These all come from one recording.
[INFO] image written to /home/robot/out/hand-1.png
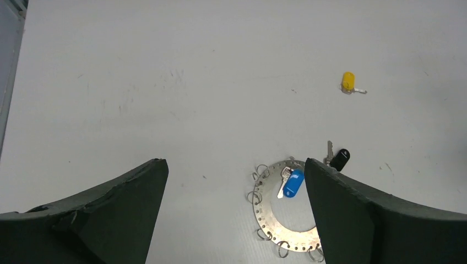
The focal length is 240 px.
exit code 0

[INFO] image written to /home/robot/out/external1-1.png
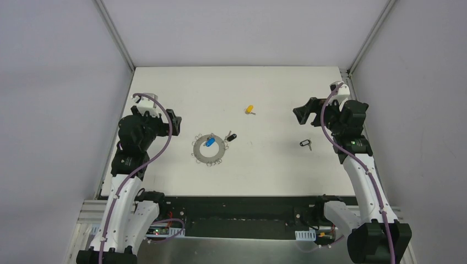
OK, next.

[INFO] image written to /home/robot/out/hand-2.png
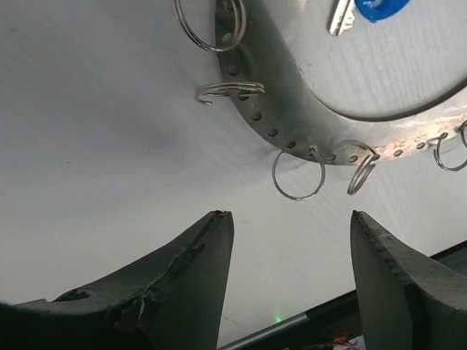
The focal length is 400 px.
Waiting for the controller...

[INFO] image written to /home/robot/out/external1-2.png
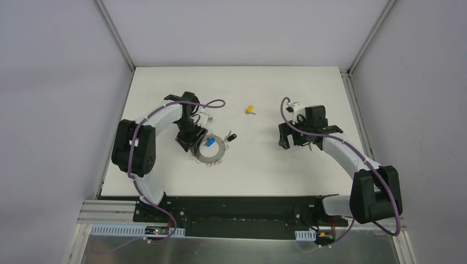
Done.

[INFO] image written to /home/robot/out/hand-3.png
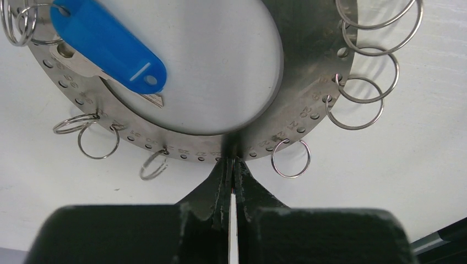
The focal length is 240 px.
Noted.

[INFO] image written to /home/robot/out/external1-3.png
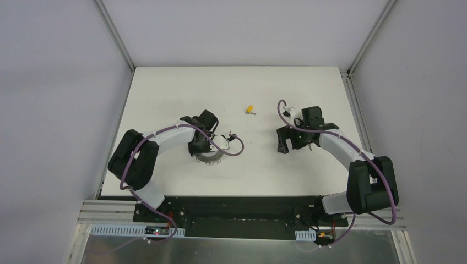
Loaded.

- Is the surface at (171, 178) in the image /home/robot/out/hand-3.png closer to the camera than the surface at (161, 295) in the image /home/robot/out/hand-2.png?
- Nope.
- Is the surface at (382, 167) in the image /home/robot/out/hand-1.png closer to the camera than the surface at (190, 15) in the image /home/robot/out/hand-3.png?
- Nope.
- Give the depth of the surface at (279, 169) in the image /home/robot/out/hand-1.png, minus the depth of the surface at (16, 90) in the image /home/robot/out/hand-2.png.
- 25.1 cm.
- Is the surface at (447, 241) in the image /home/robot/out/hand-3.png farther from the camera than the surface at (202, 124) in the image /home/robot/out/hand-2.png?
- Yep.
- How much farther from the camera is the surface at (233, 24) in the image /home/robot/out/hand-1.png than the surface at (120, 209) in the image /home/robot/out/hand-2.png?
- 31.8 cm.
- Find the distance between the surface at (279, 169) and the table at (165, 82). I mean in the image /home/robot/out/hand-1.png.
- Around 25.4 cm.
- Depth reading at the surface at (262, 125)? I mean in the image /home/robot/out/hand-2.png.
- Around 15.8 cm.
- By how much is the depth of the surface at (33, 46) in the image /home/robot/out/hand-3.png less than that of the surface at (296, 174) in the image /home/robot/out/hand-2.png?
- 8.4 cm.
